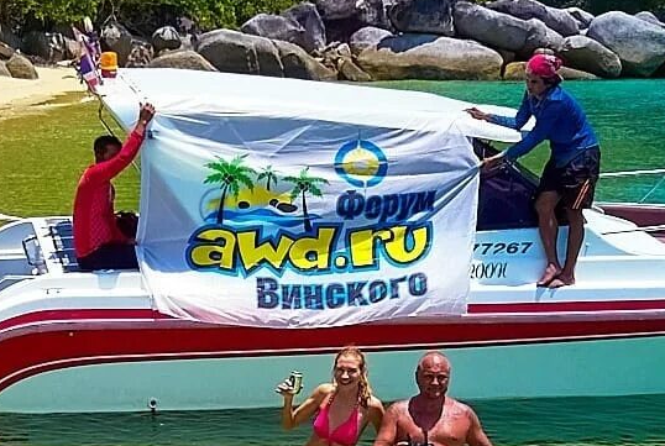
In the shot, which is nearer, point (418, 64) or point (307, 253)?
point (307, 253)

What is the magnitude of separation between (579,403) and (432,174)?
6.92ft

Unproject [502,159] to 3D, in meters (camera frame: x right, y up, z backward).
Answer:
(1.16, 0.43, -9.68)

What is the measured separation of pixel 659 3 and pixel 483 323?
68.7m

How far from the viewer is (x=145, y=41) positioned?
4888 cm

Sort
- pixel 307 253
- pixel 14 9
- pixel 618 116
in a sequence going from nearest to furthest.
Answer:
pixel 307 253 < pixel 618 116 < pixel 14 9

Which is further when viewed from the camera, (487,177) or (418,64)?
(418,64)

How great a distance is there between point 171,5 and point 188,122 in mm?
40071

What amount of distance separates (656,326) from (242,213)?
2.98 meters

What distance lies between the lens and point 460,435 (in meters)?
8.30

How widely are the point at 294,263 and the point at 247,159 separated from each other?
29.5 inches

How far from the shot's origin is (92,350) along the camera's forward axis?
9.45 meters

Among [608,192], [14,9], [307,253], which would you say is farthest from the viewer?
[14,9]

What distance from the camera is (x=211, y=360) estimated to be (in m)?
9.57

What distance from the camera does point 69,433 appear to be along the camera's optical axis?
9.59 metres

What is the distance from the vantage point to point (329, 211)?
939cm

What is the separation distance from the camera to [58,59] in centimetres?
4553

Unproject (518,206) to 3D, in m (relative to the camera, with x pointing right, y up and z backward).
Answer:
(1.31, 0.11, -10.03)

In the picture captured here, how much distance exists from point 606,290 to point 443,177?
141cm

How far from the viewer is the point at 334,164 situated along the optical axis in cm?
938

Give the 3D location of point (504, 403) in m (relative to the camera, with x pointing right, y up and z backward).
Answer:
(1.22, -1.27, -10.15)

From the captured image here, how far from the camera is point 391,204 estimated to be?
371 inches

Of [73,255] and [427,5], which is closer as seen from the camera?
[73,255]
